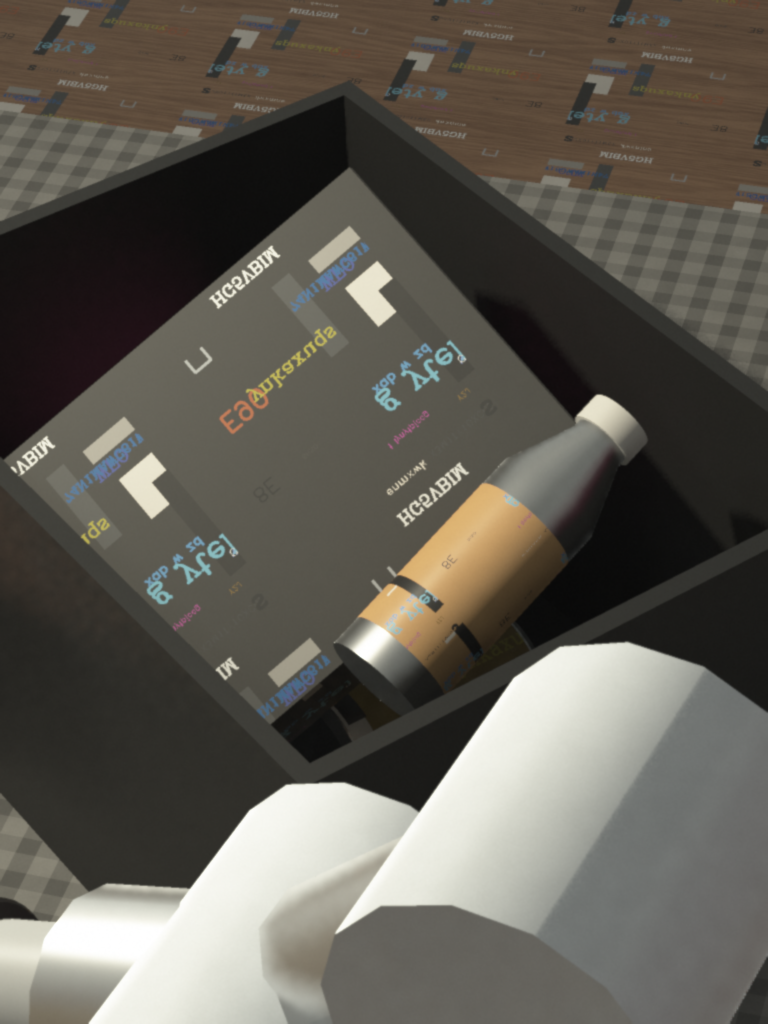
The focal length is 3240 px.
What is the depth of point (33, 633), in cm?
141.8
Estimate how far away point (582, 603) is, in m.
1.61
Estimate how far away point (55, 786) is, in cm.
147.6
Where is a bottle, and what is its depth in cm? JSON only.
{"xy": [489, 561], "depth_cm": 136.1}
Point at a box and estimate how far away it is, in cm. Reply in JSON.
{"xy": [291, 446], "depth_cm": 143.8}
